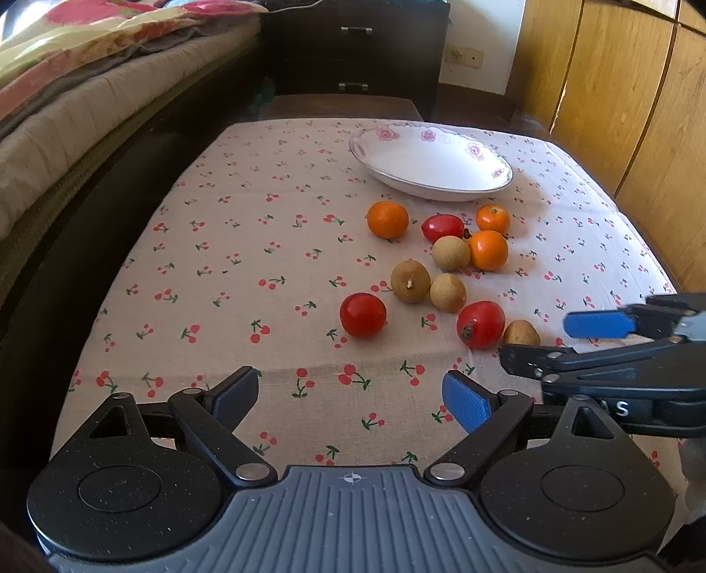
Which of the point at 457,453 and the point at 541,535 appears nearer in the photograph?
the point at 541,535

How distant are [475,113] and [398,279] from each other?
1.471 meters

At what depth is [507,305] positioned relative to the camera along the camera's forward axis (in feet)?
0.786

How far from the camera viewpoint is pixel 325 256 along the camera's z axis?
0.858 feet

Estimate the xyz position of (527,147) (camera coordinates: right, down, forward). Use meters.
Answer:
(0.297, -0.256, 0.463)

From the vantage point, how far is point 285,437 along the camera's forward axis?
16.8 cm

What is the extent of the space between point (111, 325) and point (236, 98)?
2.109ft

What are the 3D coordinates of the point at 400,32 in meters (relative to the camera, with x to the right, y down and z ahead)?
(0.149, -0.822, 0.767)

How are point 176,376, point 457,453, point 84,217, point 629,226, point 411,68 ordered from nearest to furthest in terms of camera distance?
point 457,453
point 176,376
point 84,217
point 629,226
point 411,68

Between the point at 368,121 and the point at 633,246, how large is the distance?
43.1cm

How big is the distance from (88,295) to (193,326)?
127mm

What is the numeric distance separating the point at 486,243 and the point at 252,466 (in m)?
0.238

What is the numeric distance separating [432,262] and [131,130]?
37.4 centimetres

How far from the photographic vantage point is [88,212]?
21.9cm

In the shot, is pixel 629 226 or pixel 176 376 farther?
pixel 629 226

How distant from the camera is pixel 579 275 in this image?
267mm

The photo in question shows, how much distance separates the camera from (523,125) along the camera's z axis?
1146 millimetres

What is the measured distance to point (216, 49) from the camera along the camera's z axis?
45.3 centimetres

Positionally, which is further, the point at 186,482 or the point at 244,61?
the point at 244,61

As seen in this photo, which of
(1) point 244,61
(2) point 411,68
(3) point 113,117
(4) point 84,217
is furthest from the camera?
(2) point 411,68

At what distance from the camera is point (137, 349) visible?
18.8 centimetres

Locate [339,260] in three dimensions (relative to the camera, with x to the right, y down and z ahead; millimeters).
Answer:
(-10, -30, 259)

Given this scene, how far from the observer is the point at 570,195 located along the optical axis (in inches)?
14.44
